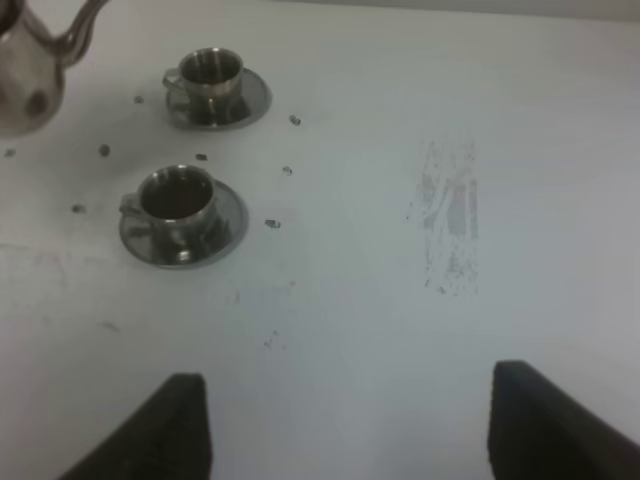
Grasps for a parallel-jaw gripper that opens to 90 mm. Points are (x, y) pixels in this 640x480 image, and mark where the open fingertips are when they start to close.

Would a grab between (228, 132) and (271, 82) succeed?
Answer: No

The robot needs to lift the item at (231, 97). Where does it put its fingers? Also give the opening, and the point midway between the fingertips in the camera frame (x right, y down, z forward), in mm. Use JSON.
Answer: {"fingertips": [[180, 119], [264, 84]], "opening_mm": 89, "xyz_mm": [-87, -132, 558]}

